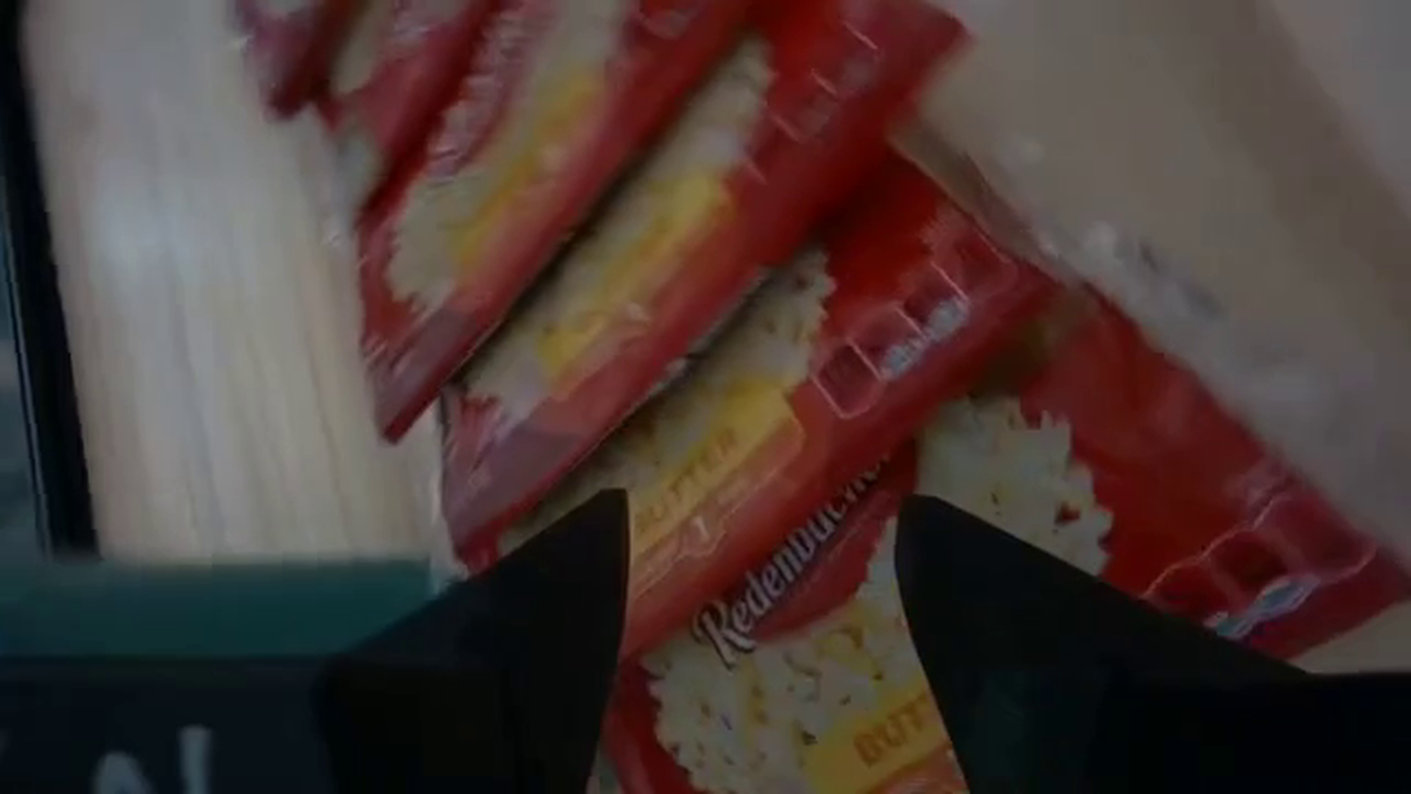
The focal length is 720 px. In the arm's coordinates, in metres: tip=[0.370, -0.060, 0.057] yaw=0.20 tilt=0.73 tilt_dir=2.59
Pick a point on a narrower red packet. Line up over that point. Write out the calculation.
Narrower red packet: at (757, 470)
Where the gripper would land: (903, 517)
Error right in the image ≈ -0.023 m
Error up in the image ≈ 0.010 m
Image right, in the arm's axes = (cos(yaw), sin(yaw)) = (cos(0.20), sin(0.20)) = (0.980, 0.199)
Image up, in the arm's axes = (-sin(yaw), cos(yaw)) = (-0.199, 0.980)
Move = error right · image right + error up · image up = -0.023 · (0.980, 0.199) + 0.010 · (-0.199, 0.980) = (-0.025, 0.005) m
Target = tip + move = (0.370, -0.060) + (-0.025, 0.005) = (0.345, -0.055) m
Distance to move = √((-0.025)² + 0.005²) = 0.025 m
Lined up to begin with (within 0.02 m)? 0.025 ≥ 0.02, so no
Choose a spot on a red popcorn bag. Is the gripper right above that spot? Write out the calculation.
Red popcorn bag: at (408, 54)
Where the gripper would land: (903, 517)
Error right in the image ≈ -0.145 m
Error up in the image ≈ 0.146 m
Image right, in the arm's axes = (cos(yaw), sin(yaw)) = (cos(0.20), sin(0.20)) = (0.980, 0.199)
Image up, in the arm's axes = (-sin(yaw), cos(yaw)) = (-0.199, 0.980)
Move = error right · image right + error up · image up = -0.145 · (0.980, 0.199) + 0.146 · (-0.199, 0.980) = (-0.171, 0.114) m
Target = tip + move = (0.370, -0.060) + (-0.171, 0.114) = (0.199, 0.054) m
Distance to move = √((-0.171)² + 0.114²) = 0.206 m
Lined up (within 0.02 m)? 0.206 ≥ 0.02, so no
